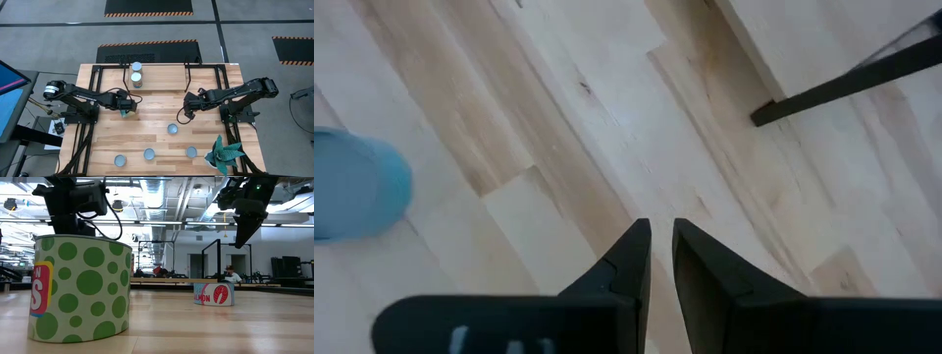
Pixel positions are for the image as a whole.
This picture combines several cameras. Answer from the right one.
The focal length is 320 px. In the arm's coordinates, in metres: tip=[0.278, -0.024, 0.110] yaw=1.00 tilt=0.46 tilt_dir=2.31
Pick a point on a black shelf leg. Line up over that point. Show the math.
Black shelf leg: at (843, 82)
Spot straight below the gripper: (628, 218)
Gap right in the image ≈ 0.099 m
Gap up in the image ≈ 0.071 m
Image right, in the arm's axes = (cos(yaw), sin(yaw)) = (cos(1.00), sin(1.00)) = (0.540, 0.841)
Image up, in the arm's axes = (-sin(yaw), cos(yaw)) = (-0.841, 0.540)
Move = gap right × image right + gap up × image up = 0.099 × (0.540, 0.841) + 0.071 × (-0.841, 0.540) = (-0.006, 0.122) m
Goal = tip + move = (0.278, -0.024) + (-0.006, 0.122) = (0.272, 0.098) m
Distance to move = √((-0.006)² + 0.122²) = 0.122 m
Lined up to begin with (within 0.02 m)? 0.122 ≥ 0.02, so no
